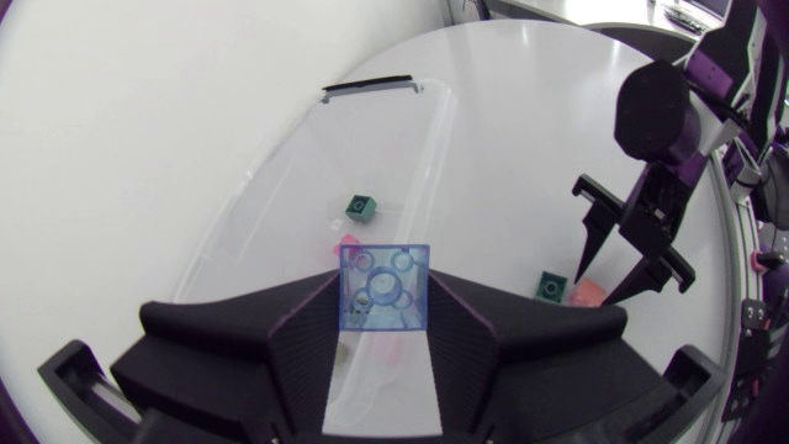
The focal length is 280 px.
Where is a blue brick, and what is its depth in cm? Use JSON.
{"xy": [385, 287], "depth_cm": 9.8}
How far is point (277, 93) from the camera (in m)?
0.569
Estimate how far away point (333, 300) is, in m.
0.087
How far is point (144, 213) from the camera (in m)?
0.364
